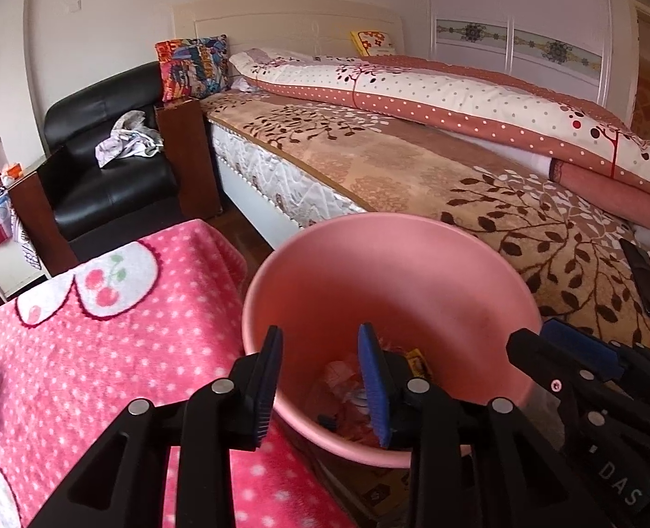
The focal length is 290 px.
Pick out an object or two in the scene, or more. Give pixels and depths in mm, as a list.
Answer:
- tabletop (110, 348): 195 mm
- pink bin (412, 250): 280 mm

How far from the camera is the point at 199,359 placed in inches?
7.40

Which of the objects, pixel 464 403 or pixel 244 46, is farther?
pixel 244 46

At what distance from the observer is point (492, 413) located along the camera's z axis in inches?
2.45

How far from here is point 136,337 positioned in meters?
0.206

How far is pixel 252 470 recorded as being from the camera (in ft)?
0.422

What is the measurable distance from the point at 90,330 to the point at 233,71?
5.154 feet

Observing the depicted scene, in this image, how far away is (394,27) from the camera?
1.675 meters

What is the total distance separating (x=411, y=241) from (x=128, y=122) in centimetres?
137.3

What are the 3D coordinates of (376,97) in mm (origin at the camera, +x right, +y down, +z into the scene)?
(124, -393, 587)

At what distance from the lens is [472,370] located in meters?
0.258

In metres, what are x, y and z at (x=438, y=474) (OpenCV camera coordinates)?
(0.025, 0.045, 0.046)

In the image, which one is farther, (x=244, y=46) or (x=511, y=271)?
(x=244, y=46)

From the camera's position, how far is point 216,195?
1.155m

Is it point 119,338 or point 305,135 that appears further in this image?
point 305,135

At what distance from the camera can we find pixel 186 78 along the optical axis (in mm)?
1082

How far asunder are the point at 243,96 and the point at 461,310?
1177mm

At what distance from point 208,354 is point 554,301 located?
32.0cm
